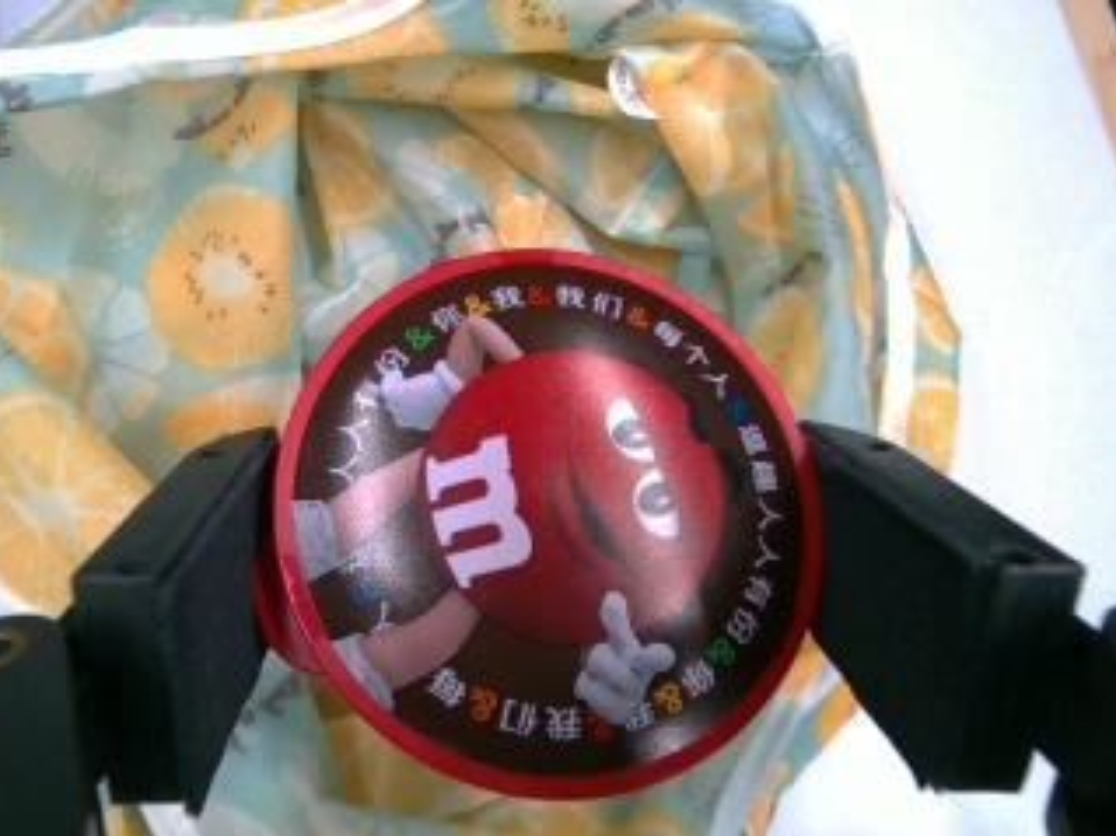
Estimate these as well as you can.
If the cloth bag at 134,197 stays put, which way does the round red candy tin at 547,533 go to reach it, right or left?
left
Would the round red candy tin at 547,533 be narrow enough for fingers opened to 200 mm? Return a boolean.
true
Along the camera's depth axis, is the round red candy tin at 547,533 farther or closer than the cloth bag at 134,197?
closer
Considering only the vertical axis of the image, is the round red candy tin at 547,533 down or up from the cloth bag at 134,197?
down
